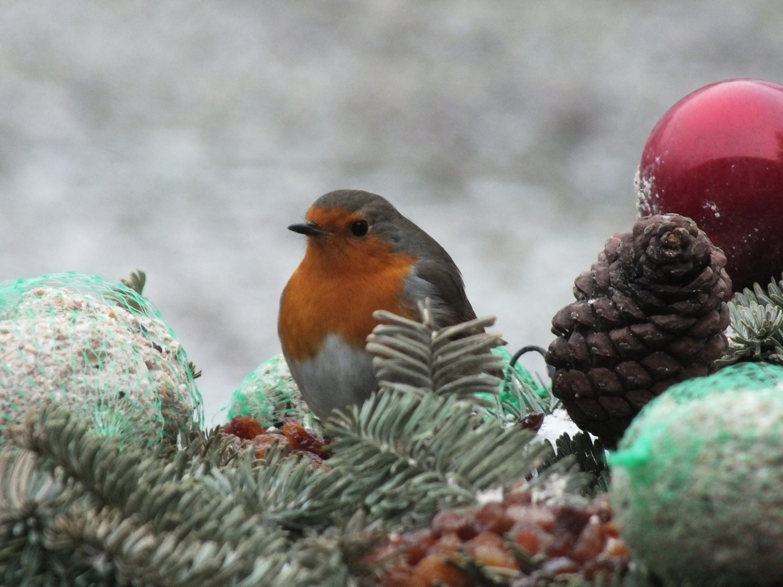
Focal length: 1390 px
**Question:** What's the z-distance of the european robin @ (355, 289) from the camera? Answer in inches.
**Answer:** 20

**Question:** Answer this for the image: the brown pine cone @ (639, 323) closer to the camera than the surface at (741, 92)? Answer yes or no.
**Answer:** Yes.

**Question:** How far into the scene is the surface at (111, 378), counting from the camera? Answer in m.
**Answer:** 0.39

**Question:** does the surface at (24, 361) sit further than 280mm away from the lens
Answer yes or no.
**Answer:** Yes.

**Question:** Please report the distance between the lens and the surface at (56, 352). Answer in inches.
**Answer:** 15

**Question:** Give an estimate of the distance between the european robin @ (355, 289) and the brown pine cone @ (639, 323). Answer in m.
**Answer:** 0.14

